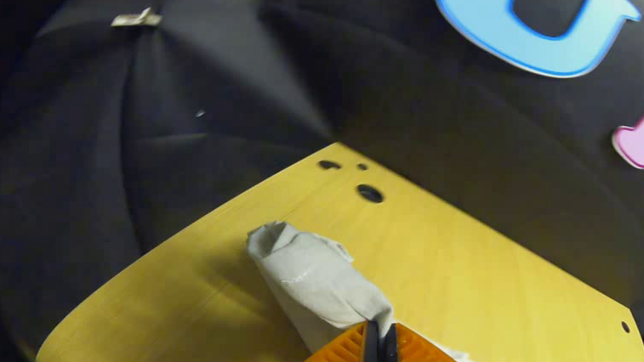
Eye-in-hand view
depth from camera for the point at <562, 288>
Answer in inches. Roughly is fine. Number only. 14
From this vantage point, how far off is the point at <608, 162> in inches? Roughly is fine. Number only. 11
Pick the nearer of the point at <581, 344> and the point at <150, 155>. point at <581, 344>
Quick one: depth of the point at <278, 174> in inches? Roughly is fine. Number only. 18
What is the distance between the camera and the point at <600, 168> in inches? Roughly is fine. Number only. 11
